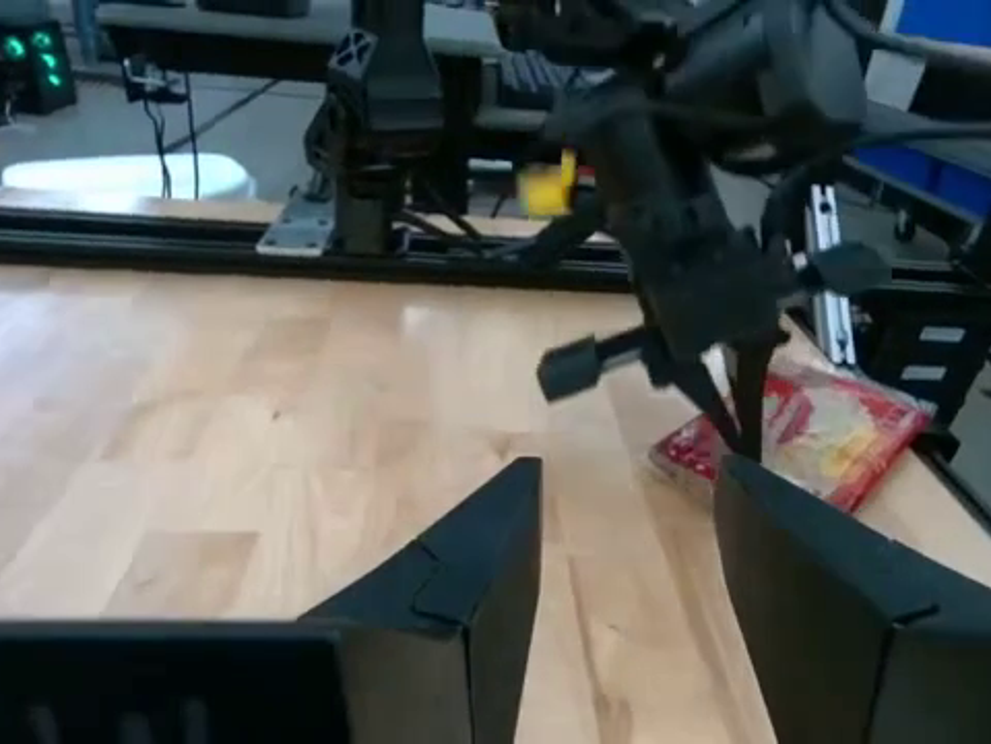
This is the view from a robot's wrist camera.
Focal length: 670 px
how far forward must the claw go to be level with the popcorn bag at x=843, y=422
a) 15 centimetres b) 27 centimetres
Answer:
b
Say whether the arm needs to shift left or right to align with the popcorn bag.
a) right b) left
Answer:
a
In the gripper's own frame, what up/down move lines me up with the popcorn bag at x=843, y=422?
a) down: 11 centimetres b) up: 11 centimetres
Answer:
a
